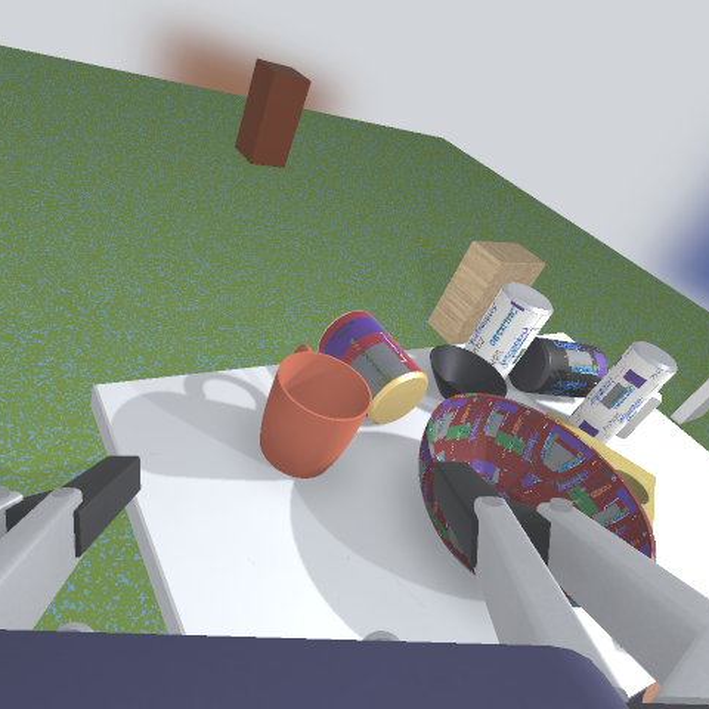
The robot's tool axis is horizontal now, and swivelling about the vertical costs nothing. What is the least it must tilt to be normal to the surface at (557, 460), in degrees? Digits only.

22

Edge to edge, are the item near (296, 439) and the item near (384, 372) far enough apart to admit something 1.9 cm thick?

yes

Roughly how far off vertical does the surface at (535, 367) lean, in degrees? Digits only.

0

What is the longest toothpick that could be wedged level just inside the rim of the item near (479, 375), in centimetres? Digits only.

9.7

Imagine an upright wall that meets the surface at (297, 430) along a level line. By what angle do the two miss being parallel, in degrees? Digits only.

2

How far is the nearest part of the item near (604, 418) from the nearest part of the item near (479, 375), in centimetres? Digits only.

10.9

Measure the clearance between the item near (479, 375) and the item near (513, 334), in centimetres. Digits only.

0.7

